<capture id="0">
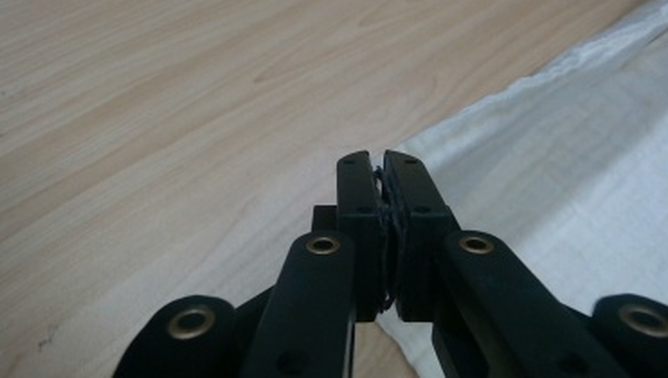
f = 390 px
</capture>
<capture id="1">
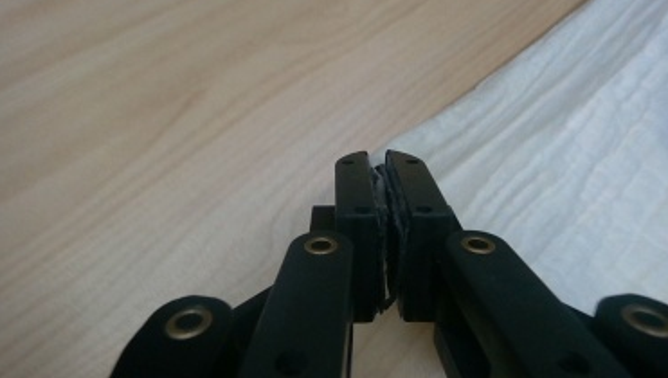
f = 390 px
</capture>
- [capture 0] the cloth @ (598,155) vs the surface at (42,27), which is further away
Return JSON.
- {"answer": "surface at (42,27)"}
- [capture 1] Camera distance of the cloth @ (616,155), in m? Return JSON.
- {"answer_m": 0.158}
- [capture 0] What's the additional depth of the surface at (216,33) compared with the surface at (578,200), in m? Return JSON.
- {"answer_m": 0.060}
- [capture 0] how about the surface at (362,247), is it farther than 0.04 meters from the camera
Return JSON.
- {"answer": true}
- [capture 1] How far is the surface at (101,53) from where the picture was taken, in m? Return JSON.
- {"answer_m": 0.184}
